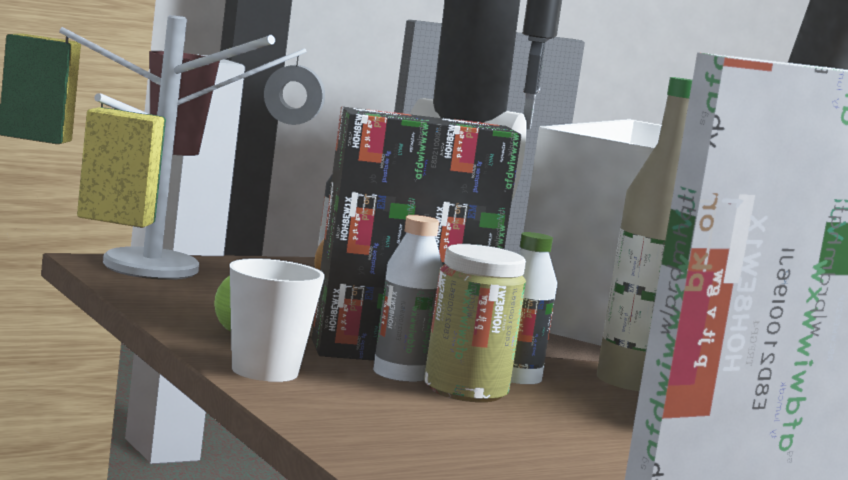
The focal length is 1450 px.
**What depth would a depth sensor at the camera report for the box seen at [392, 189]? Report lengths in m. No need to be exact.**
approximately 1.3 metres

**What is the distance between the camera and the sponge seen at [39, 88]? Report lengths in m. No need to be exact.**
approximately 1.6 metres

**The bottle seen at [409, 303] — depth? Report lengths in m. No need to be exact.**
approximately 1.3 metres

**In terms of depth, which comes first from the camera: pixel [495, 261] or pixel [333, 97]?**
pixel [495, 261]

